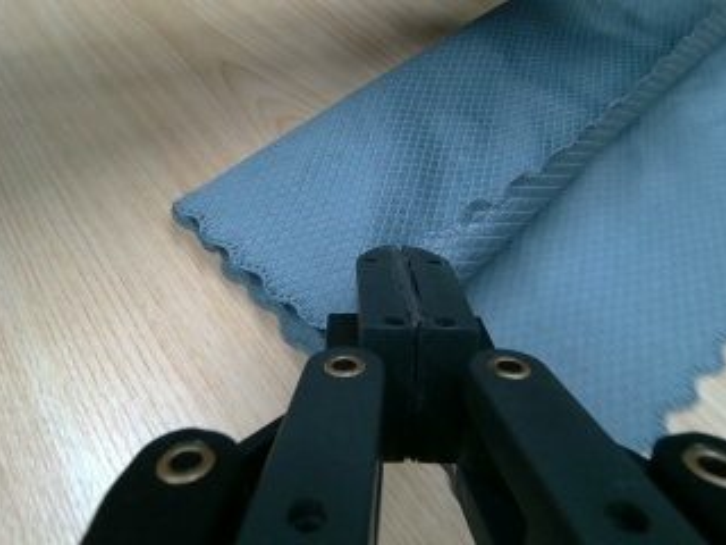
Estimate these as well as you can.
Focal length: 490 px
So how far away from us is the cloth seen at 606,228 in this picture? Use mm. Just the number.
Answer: 146
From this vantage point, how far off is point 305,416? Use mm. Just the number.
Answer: 61
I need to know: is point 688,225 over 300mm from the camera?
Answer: No.
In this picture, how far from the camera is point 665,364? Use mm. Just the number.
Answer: 122
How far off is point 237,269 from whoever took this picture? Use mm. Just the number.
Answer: 132
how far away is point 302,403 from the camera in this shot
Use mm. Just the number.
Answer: 63
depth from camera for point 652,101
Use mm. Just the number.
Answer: 177
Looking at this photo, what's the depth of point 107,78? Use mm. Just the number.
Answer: 199
